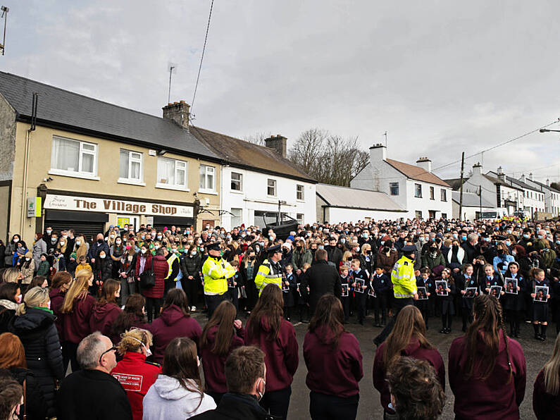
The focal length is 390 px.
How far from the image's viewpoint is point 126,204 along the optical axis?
19.1m

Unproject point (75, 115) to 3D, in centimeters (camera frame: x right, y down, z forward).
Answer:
(-966, -446, 1834)

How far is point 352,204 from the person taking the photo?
35.8 meters

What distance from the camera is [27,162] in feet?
51.5

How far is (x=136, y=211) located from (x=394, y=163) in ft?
104

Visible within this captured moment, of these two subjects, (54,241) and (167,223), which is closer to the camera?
(54,241)

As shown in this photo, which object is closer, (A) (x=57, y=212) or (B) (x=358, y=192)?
(A) (x=57, y=212)

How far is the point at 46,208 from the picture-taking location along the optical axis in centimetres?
1606

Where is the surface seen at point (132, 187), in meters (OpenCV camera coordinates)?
(-7.37, -1.11, 19.48)

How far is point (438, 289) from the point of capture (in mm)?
9141

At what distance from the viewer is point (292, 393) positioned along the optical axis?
5.70 meters

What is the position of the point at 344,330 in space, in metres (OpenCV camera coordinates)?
(0.62, 1.17, 3.79)

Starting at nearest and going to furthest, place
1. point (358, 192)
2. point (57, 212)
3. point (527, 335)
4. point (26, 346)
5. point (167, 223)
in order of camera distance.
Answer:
point (26, 346) → point (527, 335) → point (57, 212) → point (167, 223) → point (358, 192)

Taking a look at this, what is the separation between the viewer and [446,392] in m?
5.57

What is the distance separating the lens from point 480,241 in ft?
39.4

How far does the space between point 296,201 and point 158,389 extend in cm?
2688

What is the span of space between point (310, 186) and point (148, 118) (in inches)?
531

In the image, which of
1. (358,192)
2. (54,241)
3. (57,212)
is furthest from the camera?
(358,192)

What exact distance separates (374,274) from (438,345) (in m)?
2.57

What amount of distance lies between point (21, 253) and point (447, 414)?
1359cm

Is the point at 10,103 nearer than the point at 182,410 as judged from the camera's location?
No

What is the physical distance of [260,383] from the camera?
2576 millimetres

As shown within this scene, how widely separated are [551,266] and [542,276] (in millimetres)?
1525
